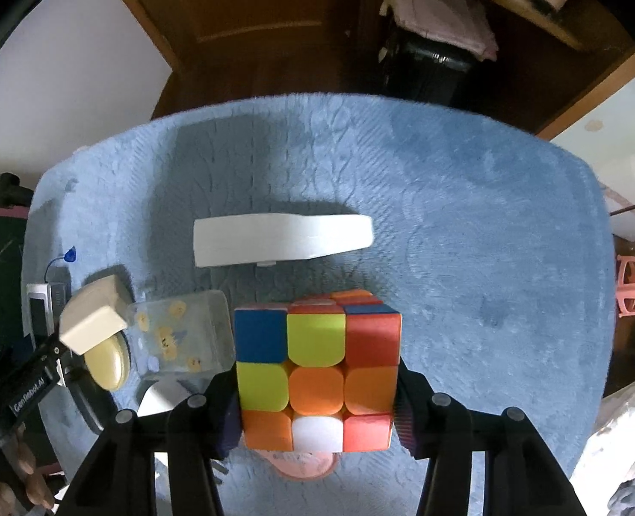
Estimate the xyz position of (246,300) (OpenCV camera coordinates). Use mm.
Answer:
(-40, 23, 142)

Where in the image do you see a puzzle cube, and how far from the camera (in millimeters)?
(318, 374), 77 millimeters

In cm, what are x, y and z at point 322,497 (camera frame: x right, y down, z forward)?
(0.3, 16.2, 12.4)

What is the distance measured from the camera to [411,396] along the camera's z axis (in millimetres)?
73

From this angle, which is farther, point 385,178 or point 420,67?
point 420,67

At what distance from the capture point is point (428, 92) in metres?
0.62

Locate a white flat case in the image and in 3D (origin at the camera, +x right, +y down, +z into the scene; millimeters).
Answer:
(282, 240), at (-14, -7, 103)

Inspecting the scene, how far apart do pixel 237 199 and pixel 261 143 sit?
1.56 inches

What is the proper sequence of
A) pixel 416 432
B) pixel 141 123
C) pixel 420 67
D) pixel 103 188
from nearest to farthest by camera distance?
1. pixel 416 432
2. pixel 103 188
3. pixel 420 67
4. pixel 141 123

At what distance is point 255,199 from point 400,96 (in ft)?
2.50

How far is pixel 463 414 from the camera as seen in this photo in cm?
6.0

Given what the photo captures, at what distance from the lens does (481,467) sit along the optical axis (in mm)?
118

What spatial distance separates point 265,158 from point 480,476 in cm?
27.3

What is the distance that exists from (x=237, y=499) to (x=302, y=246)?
190 millimetres

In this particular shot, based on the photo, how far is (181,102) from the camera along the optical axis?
908 millimetres

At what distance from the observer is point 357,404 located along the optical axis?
76 mm

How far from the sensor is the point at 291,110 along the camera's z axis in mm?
154

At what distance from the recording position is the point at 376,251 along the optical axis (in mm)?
141

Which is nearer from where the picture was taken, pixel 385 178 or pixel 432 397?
pixel 432 397
